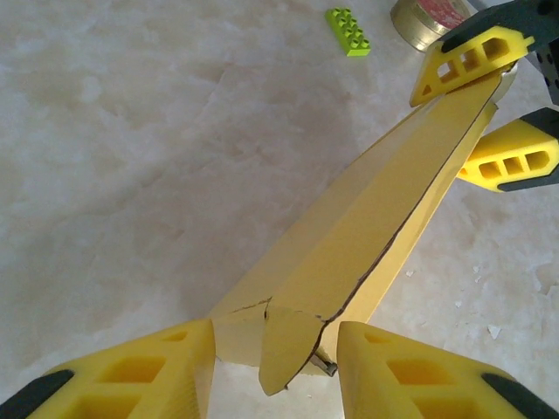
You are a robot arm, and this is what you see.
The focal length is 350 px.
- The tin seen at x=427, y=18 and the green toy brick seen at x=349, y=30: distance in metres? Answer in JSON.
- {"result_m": 0.109}
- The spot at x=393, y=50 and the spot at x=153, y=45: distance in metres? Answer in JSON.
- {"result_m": 0.294}
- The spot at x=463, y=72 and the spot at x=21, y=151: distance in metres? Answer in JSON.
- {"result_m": 0.280}
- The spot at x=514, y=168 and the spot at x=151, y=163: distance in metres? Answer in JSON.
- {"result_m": 0.243}
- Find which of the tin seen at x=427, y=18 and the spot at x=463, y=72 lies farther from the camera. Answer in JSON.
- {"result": "tin seen at x=427, y=18"}
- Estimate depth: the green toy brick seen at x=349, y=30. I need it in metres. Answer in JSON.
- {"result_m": 0.393}
